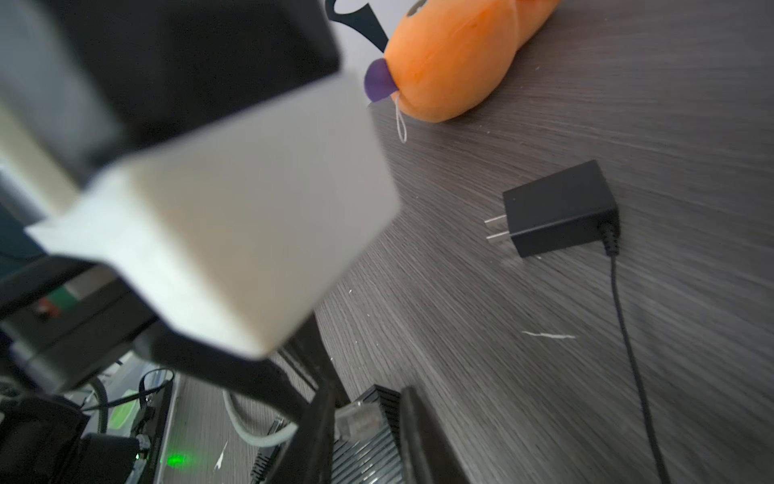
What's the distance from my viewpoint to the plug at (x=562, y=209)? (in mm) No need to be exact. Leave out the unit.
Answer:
145
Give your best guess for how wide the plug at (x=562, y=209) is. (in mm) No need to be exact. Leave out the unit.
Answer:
40
